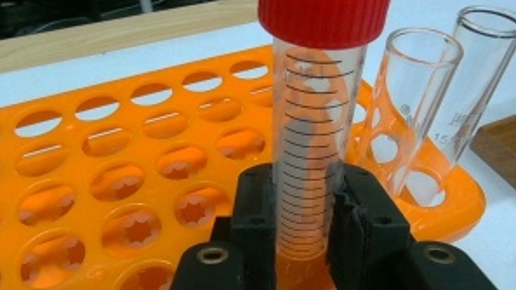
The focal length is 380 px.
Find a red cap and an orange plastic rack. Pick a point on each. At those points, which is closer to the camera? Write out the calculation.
Red cap: pixel (322, 13), depth ≈ 4.8 cm
Orange plastic rack: pixel (63, 188), depth ≈ 12.6 cm
Compare the depths: 4.8 < 12.6
Answer: red cap
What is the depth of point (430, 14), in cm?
31.5
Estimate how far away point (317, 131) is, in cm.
6.6
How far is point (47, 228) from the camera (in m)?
0.114
